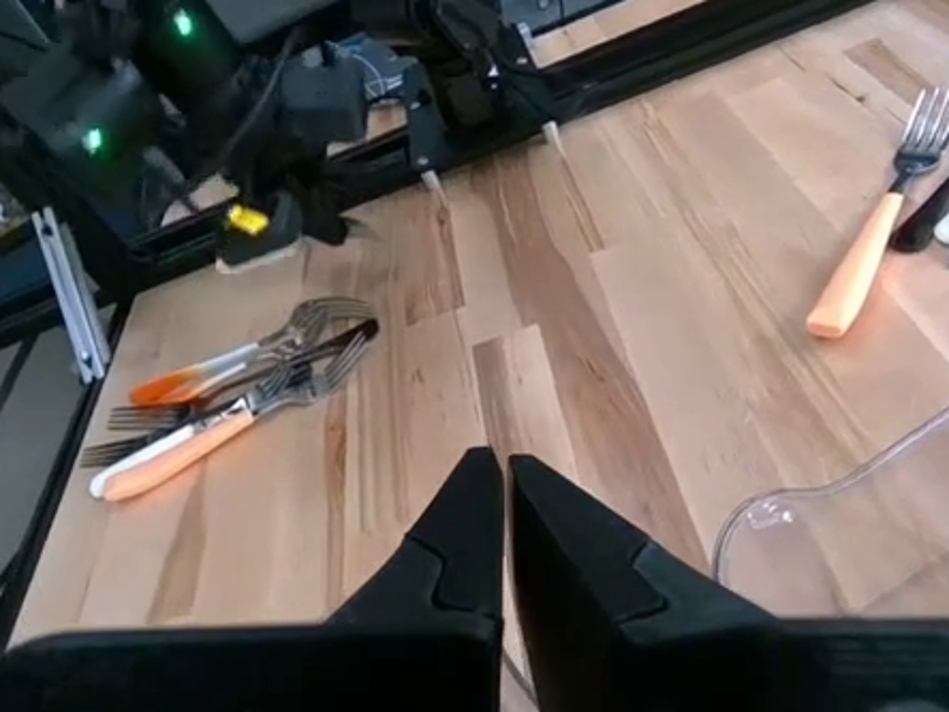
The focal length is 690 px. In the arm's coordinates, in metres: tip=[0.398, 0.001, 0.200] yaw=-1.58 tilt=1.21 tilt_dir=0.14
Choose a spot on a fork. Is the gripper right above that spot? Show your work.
Fork: at (883, 217)
Spot straight below the gripper: below the picture
Offset right in the picture ≈ 0.171 m
Offset up in the picture ≈ 0.264 m
Picture right, in the arm's axes = (cos(yaw), sin(yaw)) = (cos(-1.58), sin(-1.58)) = (-0.009, -1.000)
Picture up, in the arm's axes = (-sin(yaw), cos(yaw)) = (1.000, -0.009)
Move = offset right × picture right + offset up × picture up = 0.171 × (-0.009, -1.000) + 0.264 × (1.000, -0.009) = (0.262, -0.173) m
New position = tip + move = (0.398, 0.001) + (0.262, -0.173) = (0.660, -0.172) m
Length of the move = √(0.262² + (-0.173)²) = 0.314 m
Lined up (within 0.02 m)? 0.314 ≥ 0.02, so no
